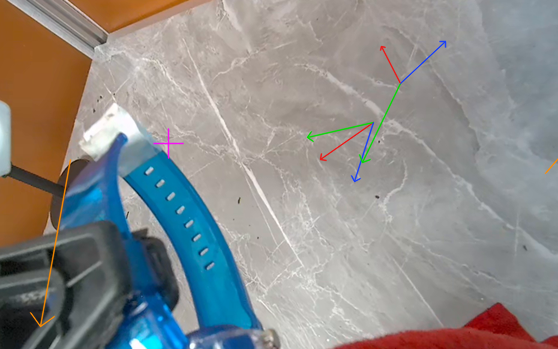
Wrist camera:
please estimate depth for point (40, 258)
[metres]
That's 0.080 m.
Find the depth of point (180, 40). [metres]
Estimated at 0.593 m.
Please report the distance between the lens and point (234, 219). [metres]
The camera is 0.424 m from point (234, 219).
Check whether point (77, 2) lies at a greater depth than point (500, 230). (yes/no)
yes
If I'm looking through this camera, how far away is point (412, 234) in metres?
About 0.324 m.
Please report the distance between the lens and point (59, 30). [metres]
About 0.713 m.
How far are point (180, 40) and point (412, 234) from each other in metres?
That's roughly 0.424 m.
